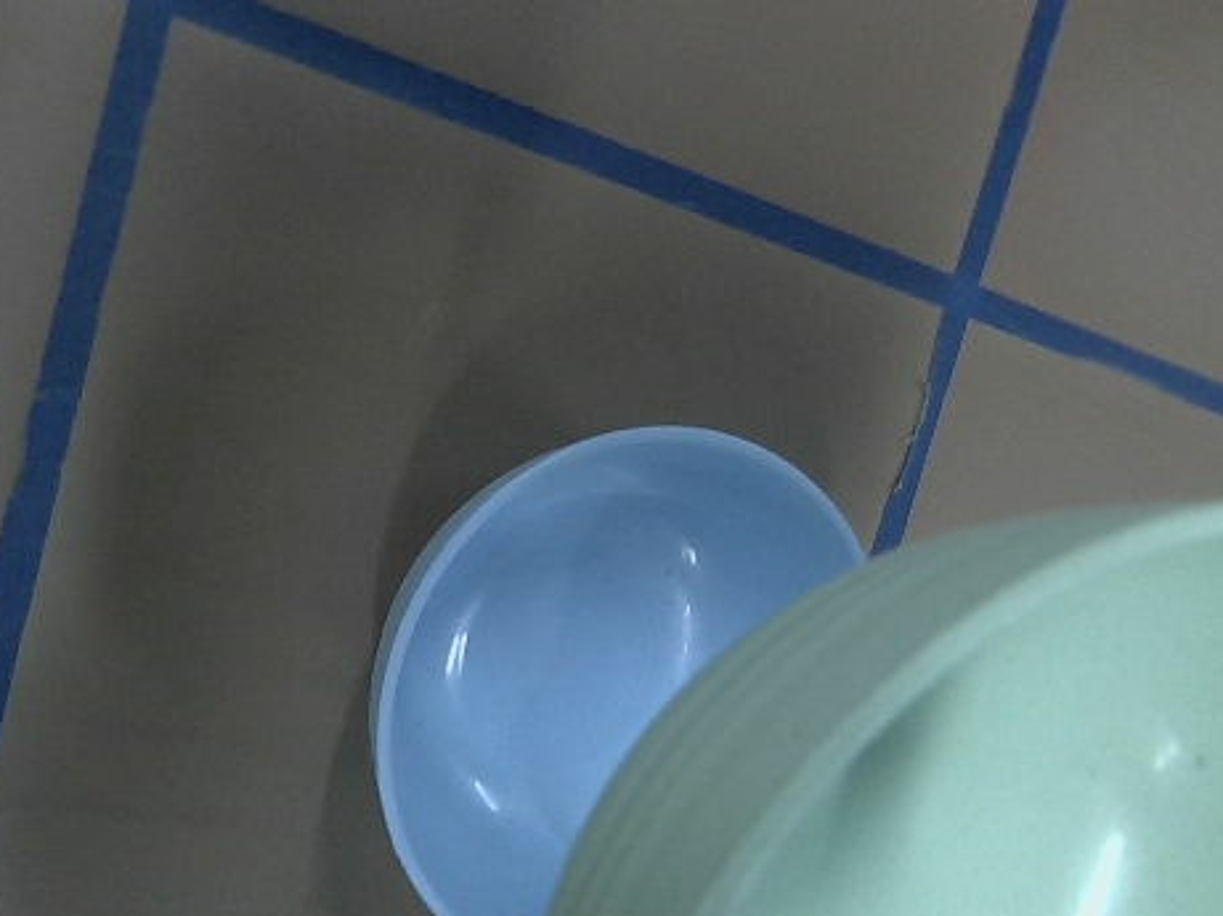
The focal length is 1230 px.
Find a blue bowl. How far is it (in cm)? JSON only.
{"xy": [574, 702], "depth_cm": 33.4}
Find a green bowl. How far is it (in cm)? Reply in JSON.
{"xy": [959, 888], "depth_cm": 16.6}
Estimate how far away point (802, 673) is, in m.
0.127
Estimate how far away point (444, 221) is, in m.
0.307
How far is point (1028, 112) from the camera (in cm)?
35.9
